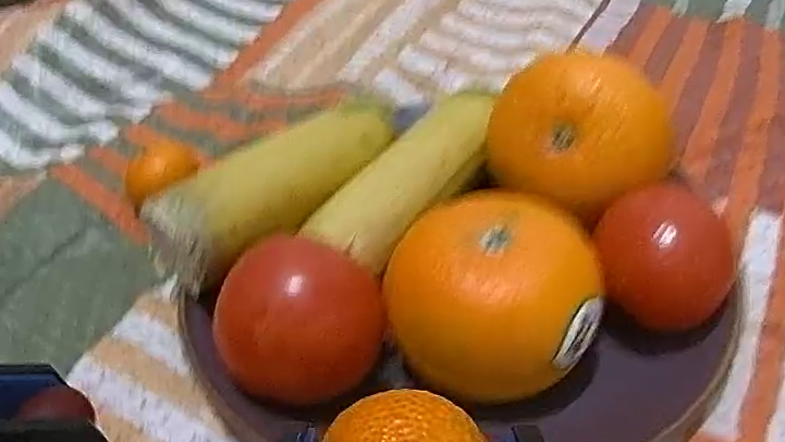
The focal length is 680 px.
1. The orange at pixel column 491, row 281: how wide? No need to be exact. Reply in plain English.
I'd estimate 60mm.
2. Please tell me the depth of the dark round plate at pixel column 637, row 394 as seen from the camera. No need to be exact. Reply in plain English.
The depth is 189mm.
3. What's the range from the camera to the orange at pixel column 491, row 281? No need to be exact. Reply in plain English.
Close to 176mm.
